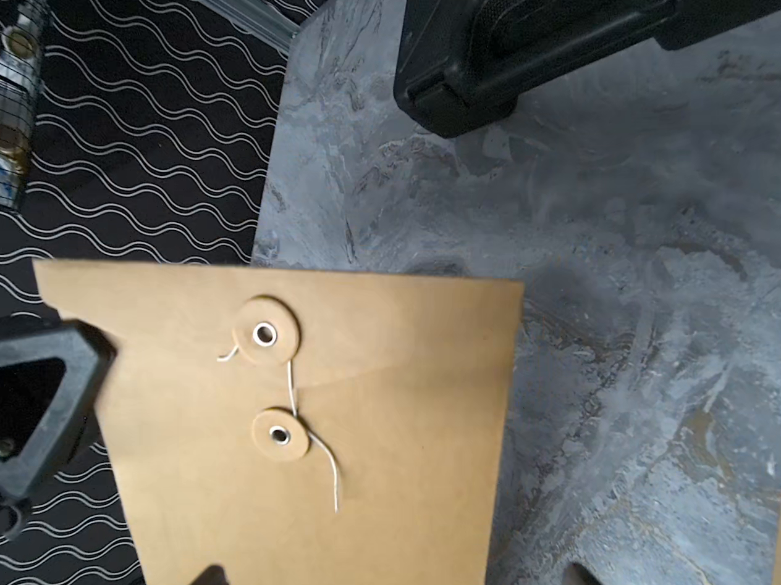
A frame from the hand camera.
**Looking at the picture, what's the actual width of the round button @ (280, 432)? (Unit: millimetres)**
23 millimetres.

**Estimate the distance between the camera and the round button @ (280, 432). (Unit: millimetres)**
166 millimetres.

